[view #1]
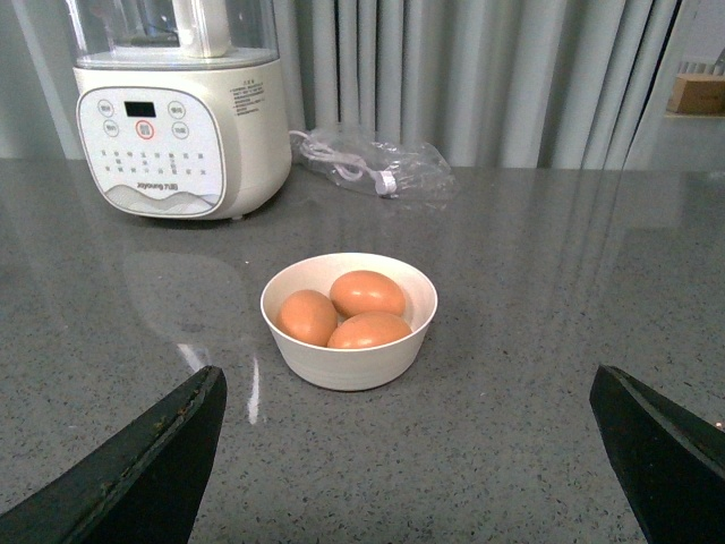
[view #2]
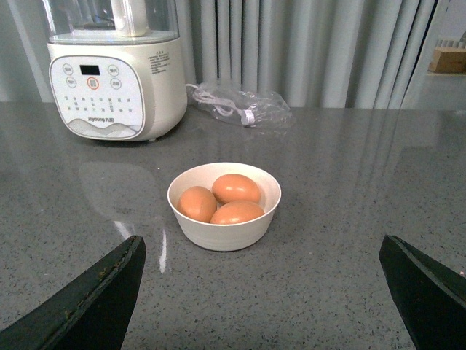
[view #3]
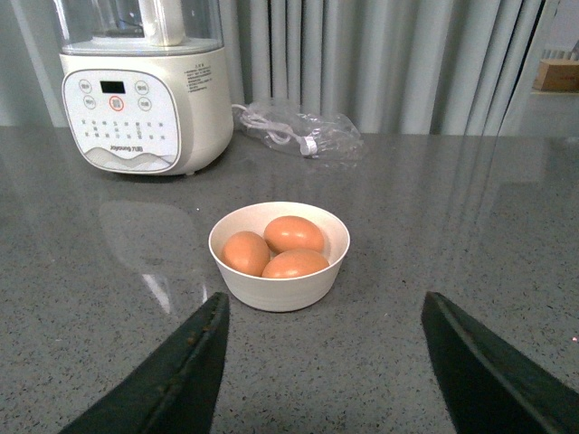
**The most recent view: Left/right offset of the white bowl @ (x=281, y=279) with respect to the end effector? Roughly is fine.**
Just about 14 millimetres left.

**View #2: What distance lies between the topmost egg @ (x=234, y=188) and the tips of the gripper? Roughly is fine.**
I'd put it at 226 millimetres.

